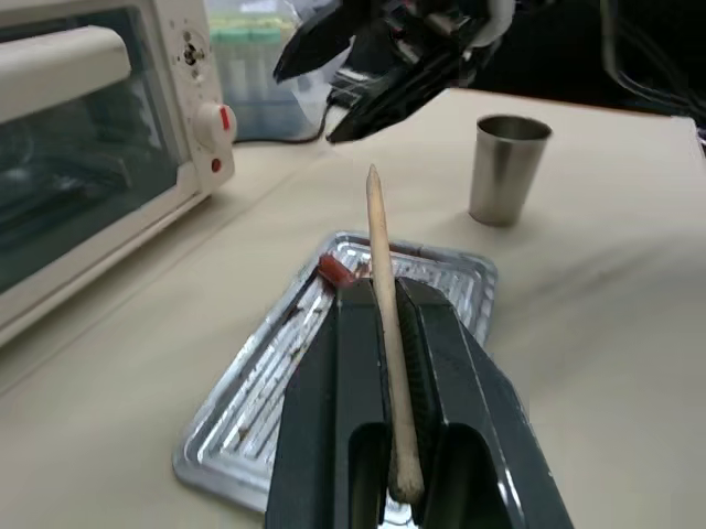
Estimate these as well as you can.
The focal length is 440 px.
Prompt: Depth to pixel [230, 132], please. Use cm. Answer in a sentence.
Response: Pixel [230, 132] sits about 38 cm away.

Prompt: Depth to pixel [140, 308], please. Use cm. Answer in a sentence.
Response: Pixel [140, 308] sits about 32 cm away.

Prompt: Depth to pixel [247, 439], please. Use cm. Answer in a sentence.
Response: Pixel [247, 439] sits about 23 cm away.

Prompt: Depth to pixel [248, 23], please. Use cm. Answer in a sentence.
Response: Pixel [248, 23] sits about 51 cm away.

